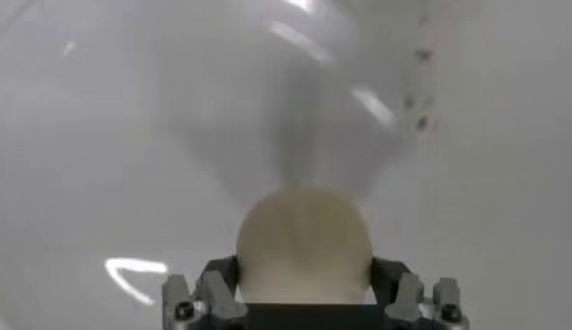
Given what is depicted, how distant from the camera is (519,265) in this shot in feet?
1.126

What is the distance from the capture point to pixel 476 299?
33.8cm

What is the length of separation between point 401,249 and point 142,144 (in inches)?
8.63

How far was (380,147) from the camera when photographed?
32.1cm

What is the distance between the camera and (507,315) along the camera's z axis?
34.1cm

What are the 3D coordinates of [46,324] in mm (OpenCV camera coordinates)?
(-170, 113, 282)

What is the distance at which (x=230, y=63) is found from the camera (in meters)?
0.307

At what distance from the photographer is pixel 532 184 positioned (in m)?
0.346

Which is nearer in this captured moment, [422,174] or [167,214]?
[167,214]

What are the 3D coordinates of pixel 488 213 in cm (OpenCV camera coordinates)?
(17.3, 4.1, 34.1)

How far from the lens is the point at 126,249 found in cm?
29.6

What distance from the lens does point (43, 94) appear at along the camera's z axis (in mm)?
282

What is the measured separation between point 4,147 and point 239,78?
171 mm

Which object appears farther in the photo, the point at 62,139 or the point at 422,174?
the point at 422,174

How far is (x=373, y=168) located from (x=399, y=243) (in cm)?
6.5

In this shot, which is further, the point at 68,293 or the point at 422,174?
the point at 422,174

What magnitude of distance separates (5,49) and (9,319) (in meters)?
0.186

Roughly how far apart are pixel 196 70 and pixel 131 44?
1.95 inches

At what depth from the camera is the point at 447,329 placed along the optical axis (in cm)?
14.6

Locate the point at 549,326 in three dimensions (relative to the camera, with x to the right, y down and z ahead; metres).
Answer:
(0.228, 0.140, 0.345)

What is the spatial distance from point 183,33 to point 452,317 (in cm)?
25.6
